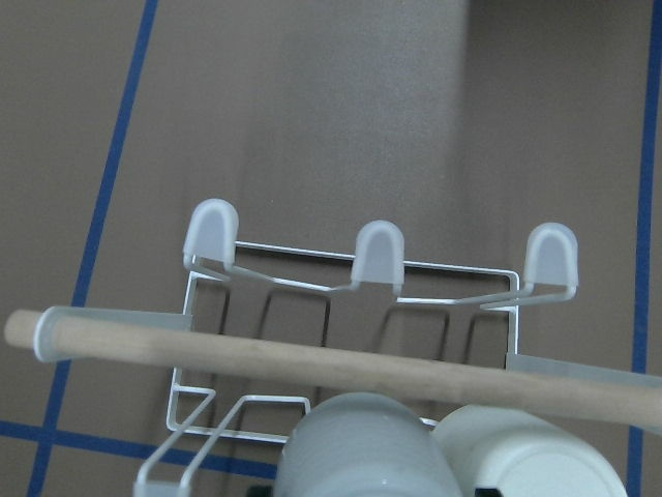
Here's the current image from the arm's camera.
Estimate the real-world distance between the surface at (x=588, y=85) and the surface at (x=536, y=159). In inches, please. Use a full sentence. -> The direct distance between the surface at (x=588, y=85) and the surface at (x=536, y=159) works out to 3.0 inches.
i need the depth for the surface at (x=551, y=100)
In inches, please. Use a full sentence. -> The surface at (x=551, y=100) appears at a camera distance of 14.5 inches.
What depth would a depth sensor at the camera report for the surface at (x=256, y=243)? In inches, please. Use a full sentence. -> The surface at (x=256, y=243) is at a depth of 13.6 inches.
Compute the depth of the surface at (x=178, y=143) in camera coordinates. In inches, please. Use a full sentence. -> In camera coordinates, the surface at (x=178, y=143) has a depth of 14.4 inches.
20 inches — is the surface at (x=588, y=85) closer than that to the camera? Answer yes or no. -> Yes.
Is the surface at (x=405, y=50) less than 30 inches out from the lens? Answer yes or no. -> Yes.
